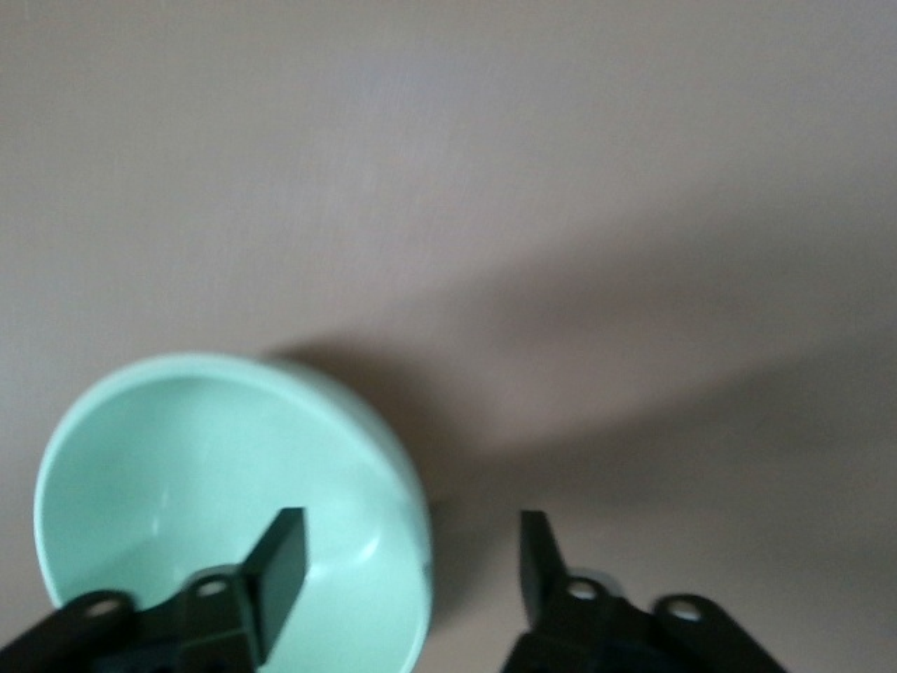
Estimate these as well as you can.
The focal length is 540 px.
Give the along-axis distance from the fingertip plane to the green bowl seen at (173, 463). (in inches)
1.9 inches or so.
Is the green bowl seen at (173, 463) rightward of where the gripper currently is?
No.
